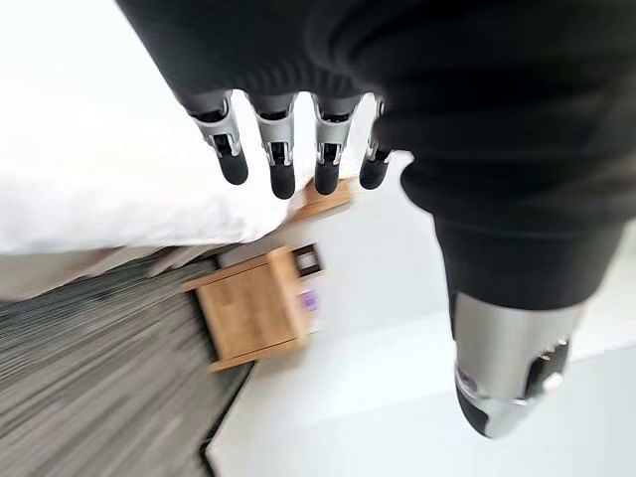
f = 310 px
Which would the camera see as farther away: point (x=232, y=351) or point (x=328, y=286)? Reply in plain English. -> Point (x=328, y=286) lies farther out.
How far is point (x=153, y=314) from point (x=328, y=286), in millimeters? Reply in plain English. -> Approximately 784 mm.
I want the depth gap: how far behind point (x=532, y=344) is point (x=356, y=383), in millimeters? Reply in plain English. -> Estimated 1046 mm.
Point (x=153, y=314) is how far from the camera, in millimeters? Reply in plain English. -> 1052 mm, roughly.
